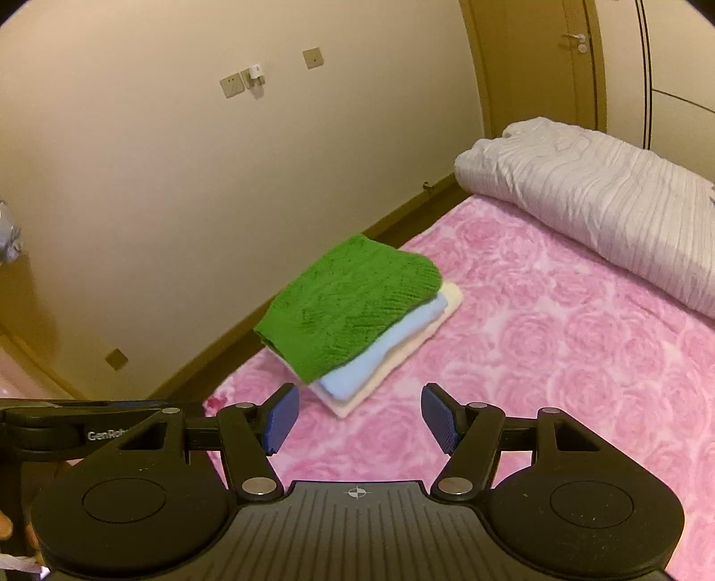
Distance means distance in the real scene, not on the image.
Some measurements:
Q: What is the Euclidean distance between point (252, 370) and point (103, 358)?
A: approximately 1.012 meters
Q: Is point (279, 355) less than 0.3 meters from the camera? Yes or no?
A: no
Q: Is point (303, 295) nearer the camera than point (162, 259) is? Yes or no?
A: yes
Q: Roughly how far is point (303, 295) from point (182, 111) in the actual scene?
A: approximately 0.951 meters
